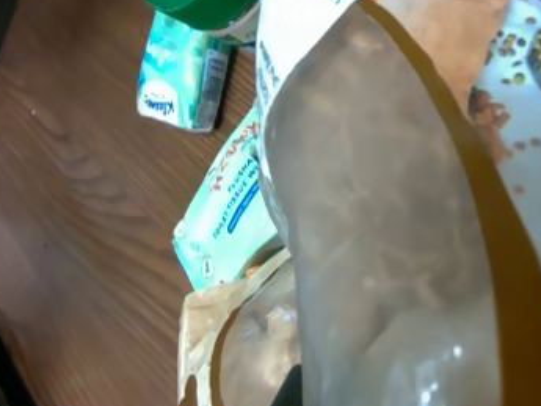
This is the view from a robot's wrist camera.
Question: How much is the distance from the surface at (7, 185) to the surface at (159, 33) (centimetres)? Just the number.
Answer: 27.9

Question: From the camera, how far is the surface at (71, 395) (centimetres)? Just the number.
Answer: 41.3

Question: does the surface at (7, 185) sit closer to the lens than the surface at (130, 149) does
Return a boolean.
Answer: False

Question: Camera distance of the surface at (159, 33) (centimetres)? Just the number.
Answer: 32.1

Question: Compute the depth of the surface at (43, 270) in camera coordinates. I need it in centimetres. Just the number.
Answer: 45.7

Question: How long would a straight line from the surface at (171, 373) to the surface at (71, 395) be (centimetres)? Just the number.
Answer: 12.3

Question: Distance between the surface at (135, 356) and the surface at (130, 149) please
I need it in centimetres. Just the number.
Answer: 14.5

